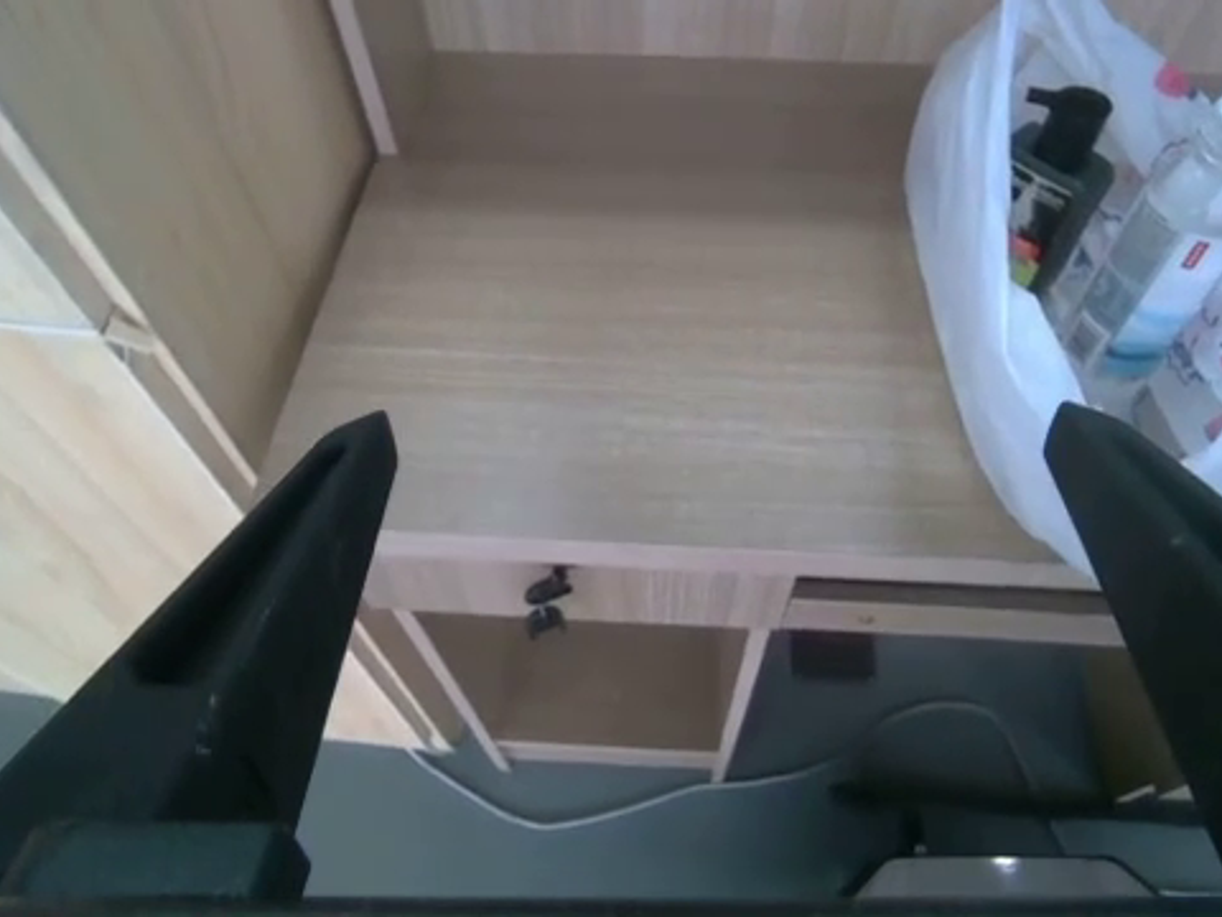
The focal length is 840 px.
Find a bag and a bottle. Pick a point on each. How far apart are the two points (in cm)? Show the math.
Bag: at (1050, 42), depth: about 51.2 cm
Bottle: at (1060, 174), depth: about 47.3 cm
Gap across the image: about 9.7 cm
Depth gap = 51.2 - 47.3 = 3.9 cm
Distance = sqrt(gap across the image^2 + depth gap^2) = sqrt(9.7^2 + 3.9^2) = 10.5 cm
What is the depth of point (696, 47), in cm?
68.0
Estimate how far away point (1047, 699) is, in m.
1.104
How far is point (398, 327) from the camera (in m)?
0.529
